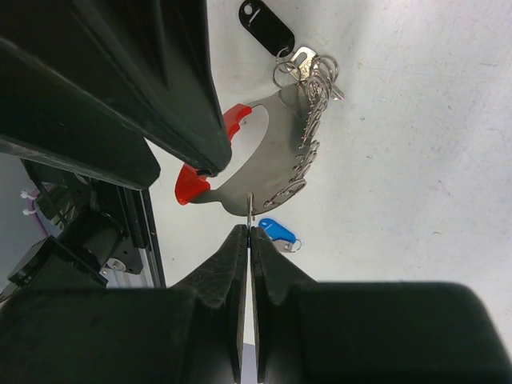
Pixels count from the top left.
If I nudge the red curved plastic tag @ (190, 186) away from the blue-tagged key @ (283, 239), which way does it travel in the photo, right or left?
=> left
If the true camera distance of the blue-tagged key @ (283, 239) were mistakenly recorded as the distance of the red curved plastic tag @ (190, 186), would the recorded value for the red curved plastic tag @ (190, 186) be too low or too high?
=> too high
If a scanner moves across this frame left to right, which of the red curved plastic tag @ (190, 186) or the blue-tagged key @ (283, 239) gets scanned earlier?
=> the red curved plastic tag
